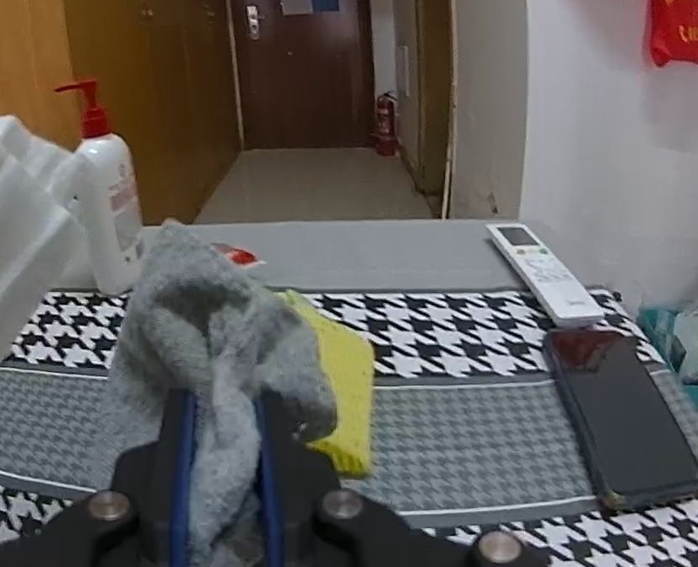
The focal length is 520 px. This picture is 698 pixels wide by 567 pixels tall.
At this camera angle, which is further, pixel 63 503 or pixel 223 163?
pixel 223 163

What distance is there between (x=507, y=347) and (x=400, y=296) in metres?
0.110

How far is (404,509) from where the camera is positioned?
10.14 inches

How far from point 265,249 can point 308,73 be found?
348.9cm

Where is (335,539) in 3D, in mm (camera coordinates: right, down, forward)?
(0, 40, 75)

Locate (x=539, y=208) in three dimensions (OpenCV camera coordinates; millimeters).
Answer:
(550, -202, 1392)

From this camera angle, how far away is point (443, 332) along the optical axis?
0.406 m

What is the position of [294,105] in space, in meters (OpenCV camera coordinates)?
(-0.374, -1.350, 3.776)

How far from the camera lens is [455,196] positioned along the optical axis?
7.069 ft

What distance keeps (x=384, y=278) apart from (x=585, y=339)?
19.4 centimetres

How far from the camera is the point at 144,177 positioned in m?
1.908

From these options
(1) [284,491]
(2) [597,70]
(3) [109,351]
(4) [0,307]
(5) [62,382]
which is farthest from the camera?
(2) [597,70]

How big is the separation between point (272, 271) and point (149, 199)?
5.471 feet

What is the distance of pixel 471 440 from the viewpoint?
11.94 inches

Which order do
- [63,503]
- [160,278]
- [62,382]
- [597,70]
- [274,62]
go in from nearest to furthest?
[160,278]
[63,503]
[62,382]
[597,70]
[274,62]

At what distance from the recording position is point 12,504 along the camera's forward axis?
0.753 ft

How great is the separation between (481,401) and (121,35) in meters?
1.840

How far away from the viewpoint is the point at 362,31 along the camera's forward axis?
139.02 inches

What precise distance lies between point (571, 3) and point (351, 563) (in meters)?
1.431

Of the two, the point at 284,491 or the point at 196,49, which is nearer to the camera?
the point at 284,491

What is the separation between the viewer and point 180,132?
2359 mm

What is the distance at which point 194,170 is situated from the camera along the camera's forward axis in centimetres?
262.8

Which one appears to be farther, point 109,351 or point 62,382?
point 109,351
